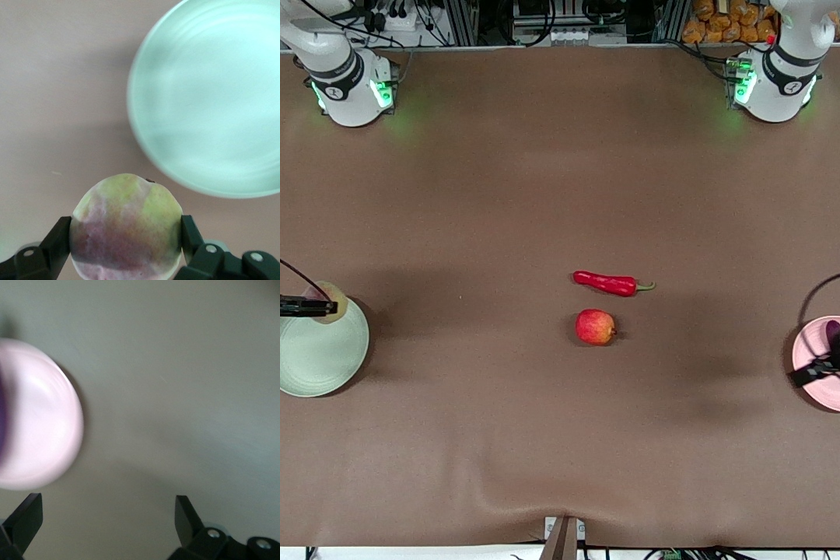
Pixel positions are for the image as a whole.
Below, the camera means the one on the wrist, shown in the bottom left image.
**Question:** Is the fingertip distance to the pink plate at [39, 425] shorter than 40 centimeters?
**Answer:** Yes.

